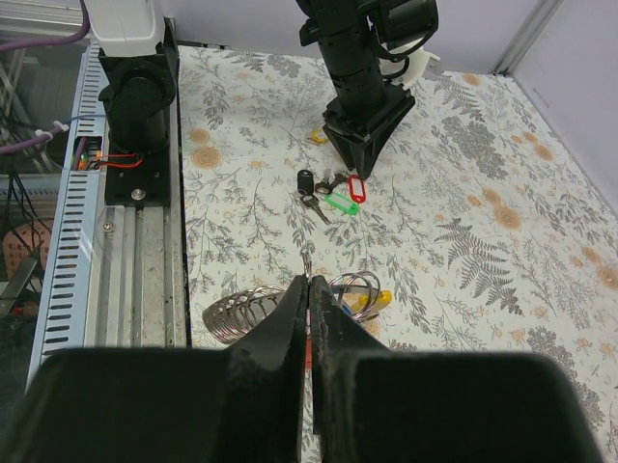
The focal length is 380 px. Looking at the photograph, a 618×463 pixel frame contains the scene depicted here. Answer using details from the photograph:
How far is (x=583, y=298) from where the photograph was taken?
0.519m

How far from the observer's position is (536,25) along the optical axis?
0.782m

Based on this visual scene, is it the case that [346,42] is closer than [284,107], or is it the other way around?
[346,42]

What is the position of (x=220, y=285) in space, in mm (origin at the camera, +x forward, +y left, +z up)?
(405, 98, -54)

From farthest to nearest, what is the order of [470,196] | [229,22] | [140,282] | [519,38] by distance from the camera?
1. [519,38]
2. [229,22]
3. [470,196]
4. [140,282]

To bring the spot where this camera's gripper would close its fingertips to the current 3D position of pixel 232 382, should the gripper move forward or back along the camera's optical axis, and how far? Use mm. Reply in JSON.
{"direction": "back", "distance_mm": 117}

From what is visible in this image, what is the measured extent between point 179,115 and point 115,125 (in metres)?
0.125

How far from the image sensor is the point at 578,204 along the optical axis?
0.635 m

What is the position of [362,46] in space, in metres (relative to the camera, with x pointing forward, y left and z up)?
(0.378, -0.051, 0.191)

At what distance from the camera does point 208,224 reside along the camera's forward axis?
443 mm

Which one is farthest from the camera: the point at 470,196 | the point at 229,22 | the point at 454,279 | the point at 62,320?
the point at 229,22

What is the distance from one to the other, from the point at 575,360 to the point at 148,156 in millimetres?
582

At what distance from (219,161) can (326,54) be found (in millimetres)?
196

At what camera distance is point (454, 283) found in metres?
0.480

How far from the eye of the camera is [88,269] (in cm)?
38.1

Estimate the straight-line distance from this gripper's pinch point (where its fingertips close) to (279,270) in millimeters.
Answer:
286

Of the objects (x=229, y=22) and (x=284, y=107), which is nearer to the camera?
(x=284, y=107)

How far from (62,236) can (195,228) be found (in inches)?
5.32

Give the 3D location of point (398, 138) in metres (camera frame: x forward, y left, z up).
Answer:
(0.615, -0.140, 0.159)

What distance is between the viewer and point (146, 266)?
1.305 feet

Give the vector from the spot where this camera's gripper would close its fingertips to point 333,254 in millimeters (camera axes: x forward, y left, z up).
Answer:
(312, -27, -4)

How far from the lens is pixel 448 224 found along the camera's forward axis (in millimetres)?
535

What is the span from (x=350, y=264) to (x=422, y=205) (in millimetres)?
160

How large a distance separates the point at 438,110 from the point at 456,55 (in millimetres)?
243

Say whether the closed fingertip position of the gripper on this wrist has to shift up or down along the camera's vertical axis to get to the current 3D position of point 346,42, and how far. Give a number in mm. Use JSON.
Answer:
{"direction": "up", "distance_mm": 209}

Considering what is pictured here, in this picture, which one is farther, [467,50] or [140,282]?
[467,50]

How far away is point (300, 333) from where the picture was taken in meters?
0.090
